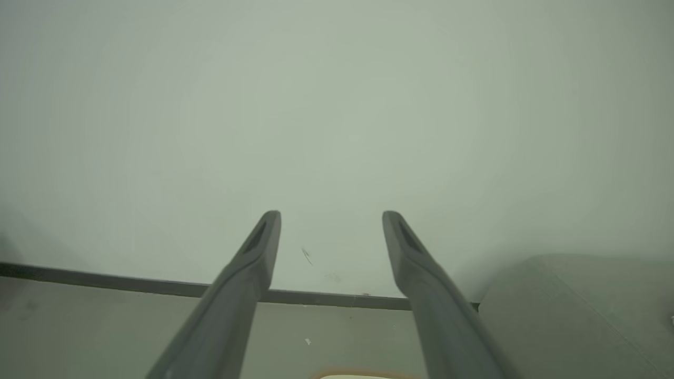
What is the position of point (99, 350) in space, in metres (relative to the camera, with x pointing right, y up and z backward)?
(-0.490, -0.350, -0.500)

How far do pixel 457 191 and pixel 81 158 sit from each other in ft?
2.568

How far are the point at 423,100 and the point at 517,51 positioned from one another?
187mm

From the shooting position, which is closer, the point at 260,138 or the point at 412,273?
the point at 412,273

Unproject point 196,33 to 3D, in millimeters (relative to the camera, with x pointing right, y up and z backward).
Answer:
(-231, 241, -416)

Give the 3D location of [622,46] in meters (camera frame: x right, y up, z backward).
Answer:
(0.548, 0.259, -0.462)

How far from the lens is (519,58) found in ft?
1.526

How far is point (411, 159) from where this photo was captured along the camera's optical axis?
0.541 metres

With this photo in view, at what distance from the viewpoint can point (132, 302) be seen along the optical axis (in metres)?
0.611

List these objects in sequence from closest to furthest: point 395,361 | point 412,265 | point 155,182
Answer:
point 412,265
point 155,182
point 395,361

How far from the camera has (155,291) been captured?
64.5 cm

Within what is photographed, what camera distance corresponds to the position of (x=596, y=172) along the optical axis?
1.922 feet

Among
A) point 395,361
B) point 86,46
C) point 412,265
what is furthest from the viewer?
point 395,361

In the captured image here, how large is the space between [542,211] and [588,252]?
25.2 cm

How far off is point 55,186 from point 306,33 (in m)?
0.601

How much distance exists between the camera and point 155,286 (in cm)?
64.2

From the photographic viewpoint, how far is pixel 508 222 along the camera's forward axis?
636 mm

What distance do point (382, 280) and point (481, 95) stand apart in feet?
1.649

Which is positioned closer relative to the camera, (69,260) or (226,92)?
(226,92)

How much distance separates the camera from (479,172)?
0.566 m

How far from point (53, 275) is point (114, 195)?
0.323m

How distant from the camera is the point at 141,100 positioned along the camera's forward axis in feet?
1.487

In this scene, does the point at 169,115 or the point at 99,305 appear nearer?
the point at 169,115
